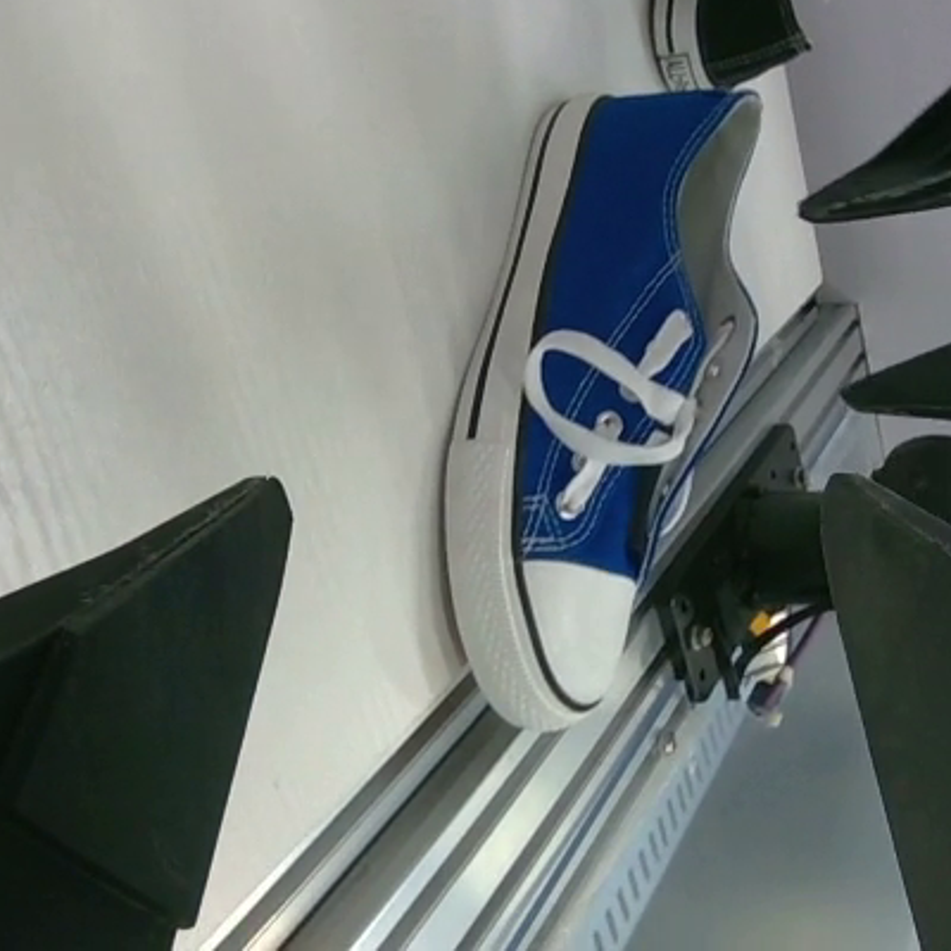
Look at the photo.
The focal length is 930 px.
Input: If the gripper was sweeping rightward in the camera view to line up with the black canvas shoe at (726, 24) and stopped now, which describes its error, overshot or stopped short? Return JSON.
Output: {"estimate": "stopped short"}
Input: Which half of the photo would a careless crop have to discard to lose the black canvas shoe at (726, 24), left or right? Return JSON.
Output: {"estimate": "right"}
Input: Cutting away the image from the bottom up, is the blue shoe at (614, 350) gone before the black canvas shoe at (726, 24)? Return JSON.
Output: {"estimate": "yes"}
